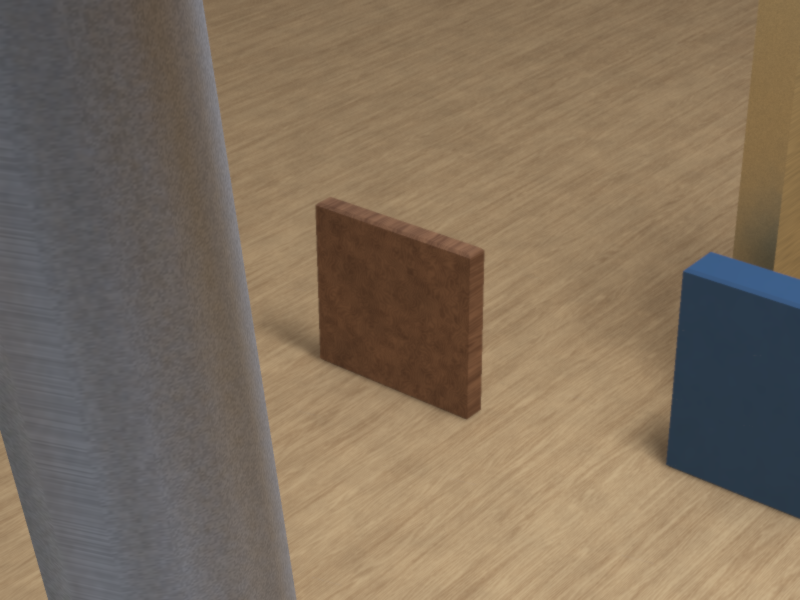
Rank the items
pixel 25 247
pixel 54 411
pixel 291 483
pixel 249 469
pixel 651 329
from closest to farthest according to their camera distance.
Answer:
pixel 25 247 < pixel 54 411 < pixel 249 469 < pixel 291 483 < pixel 651 329

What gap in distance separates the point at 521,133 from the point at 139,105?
2864 mm

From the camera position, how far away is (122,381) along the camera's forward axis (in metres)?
0.303

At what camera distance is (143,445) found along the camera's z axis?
12.30 inches

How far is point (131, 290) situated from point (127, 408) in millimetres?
26

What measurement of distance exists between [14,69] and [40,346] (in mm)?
58

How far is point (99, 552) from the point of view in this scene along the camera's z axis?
12.94 inches

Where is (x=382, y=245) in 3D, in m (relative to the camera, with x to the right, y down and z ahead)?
(-0.024, -0.073, 2.180)

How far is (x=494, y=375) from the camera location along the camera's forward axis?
231.1 centimetres

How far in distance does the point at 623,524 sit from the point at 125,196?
5.792ft

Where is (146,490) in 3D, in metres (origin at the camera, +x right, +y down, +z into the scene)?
(-0.050, 0.037, 0.319)

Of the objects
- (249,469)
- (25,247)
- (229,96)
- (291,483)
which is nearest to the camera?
(25,247)

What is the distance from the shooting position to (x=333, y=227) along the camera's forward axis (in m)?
2.228

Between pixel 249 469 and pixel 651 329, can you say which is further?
pixel 651 329

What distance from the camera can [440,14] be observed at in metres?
3.754

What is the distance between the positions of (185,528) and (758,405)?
1.715 meters

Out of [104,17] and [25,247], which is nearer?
[104,17]

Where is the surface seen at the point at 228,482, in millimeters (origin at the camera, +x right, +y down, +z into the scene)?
(-35, 37, 330)

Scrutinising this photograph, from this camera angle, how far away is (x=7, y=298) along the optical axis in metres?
0.295

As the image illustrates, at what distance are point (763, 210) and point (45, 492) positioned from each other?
1756 mm

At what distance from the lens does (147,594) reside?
33.5 centimetres

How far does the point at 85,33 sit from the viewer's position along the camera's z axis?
0.867 feet

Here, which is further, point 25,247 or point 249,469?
point 249,469
